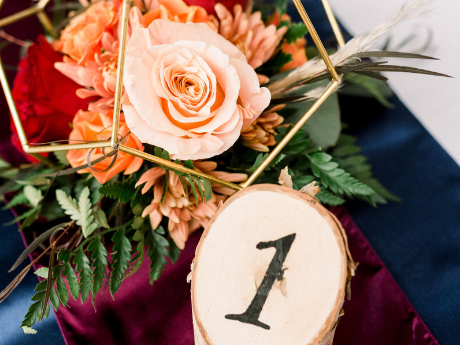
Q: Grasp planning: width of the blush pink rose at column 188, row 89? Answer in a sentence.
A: The breadth of the blush pink rose at column 188, row 89 is about 81 mm.
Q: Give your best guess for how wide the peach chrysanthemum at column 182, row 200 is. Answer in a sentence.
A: In reality, the peach chrysanthemum at column 182, row 200 is 67 mm wide.
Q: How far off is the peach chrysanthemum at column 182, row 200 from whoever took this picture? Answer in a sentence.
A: From the viewpoint of this photo, the peach chrysanthemum at column 182, row 200 is 558 mm away.
